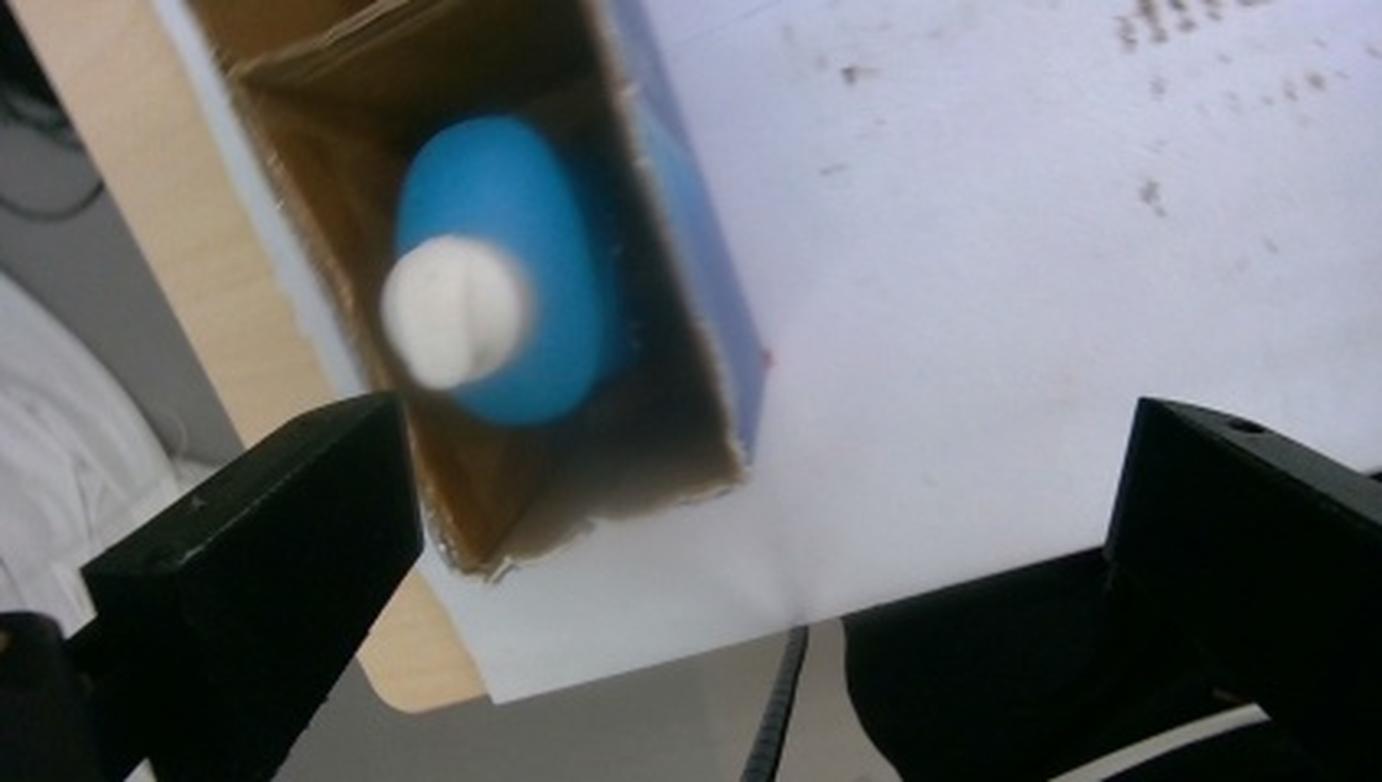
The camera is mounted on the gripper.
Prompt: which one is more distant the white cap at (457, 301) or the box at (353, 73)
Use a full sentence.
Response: Looking at the white cap at (457, 301) and the box at (353, 73), the one further back is the box.

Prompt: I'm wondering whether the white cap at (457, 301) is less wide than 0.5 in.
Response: No.

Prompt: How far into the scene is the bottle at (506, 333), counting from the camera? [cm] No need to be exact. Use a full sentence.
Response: The bottle at (506, 333) appears at a camera distance of 16 cm.

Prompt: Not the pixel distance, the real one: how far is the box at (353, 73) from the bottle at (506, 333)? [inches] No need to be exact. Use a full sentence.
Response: The box at (353, 73) and the bottle at (506, 333) are 4 in apart.

